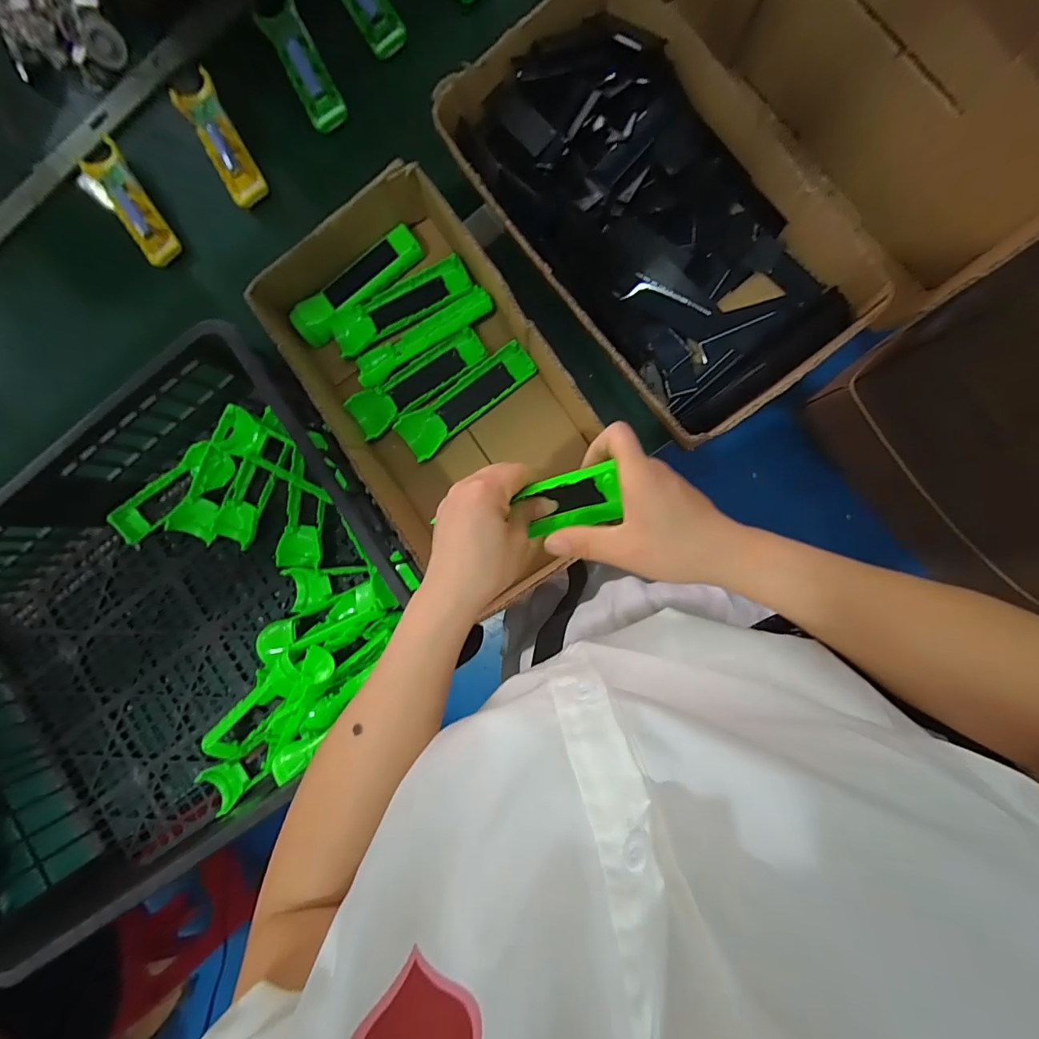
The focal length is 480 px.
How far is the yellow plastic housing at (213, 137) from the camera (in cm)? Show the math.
Edge pixels: (181, 80), (258, 202)
Actual size ≈ 18.3 cm
Apparent size = sqrt((258 - 181)^2 + (202 - 80)^2) = 144 px
Depth = focal length * actual size / apparent size = 480 * 18.3 / 144 = 61.0 cm
